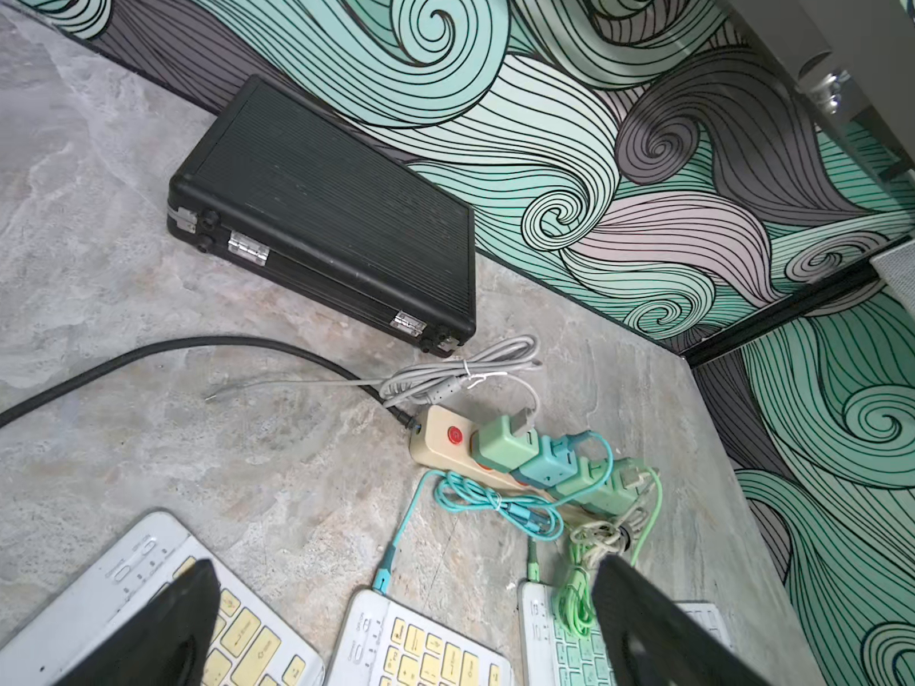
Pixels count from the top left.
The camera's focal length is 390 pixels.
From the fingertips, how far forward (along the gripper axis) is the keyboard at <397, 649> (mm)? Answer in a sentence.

In the gripper's forward direction, the gap from the tips to the keyboard at <397, 649> measures 95 millimetres.

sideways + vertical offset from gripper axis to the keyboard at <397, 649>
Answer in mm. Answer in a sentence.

To center the keyboard at <397, 649> on the tool axis, the gripper moves 7 millimetres to the left and 219 millimetres down.

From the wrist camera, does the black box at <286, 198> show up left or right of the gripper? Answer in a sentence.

Relative to my fingers, the black box at <286, 198> is on my left.

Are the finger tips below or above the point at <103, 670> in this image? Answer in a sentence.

The finger tips appear above the point at <103, 670> in the image.

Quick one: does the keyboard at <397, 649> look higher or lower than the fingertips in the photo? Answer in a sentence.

In the photo, the keyboard at <397, 649> appears lower than the fingertips.

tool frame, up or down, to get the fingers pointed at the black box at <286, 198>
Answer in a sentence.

To aim directly at the black box at <286, 198>, the end effector must shift, in its own frame, up.

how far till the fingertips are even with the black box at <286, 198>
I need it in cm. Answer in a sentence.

Depth-wise, along the approach, the black box at <286, 198> lies in front of the fingers by 31.1 centimetres.

